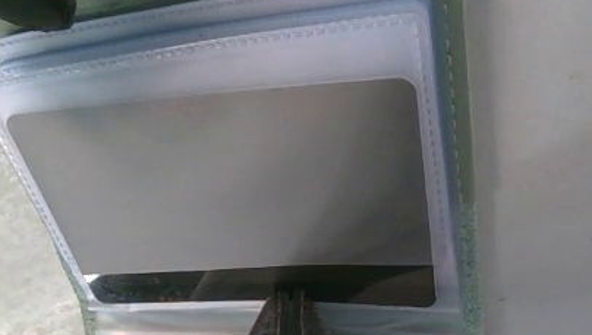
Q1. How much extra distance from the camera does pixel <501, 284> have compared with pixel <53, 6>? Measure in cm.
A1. 2.1 cm

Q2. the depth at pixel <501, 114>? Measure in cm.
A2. 12.4 cm

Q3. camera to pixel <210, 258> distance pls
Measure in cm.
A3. 14.3 cm

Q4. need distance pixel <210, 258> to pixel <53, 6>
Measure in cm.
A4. 6.1 cm

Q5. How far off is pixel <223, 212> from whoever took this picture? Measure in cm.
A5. 13.6 cm

